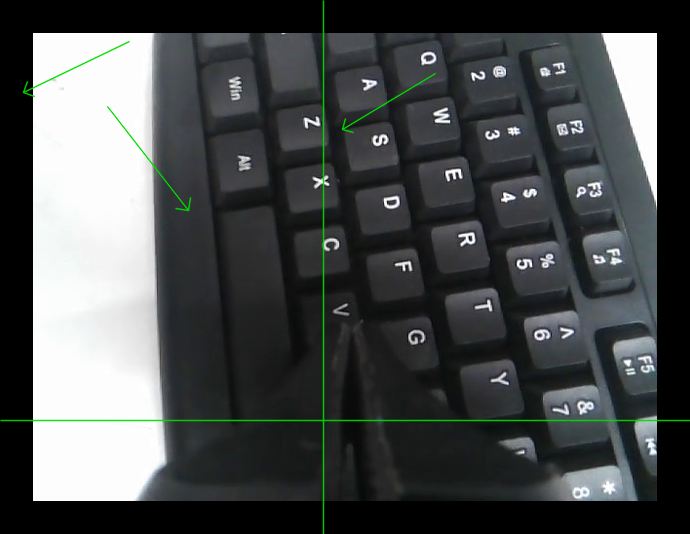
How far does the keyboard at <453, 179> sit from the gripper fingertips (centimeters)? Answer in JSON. {"result_cm": 6.3}
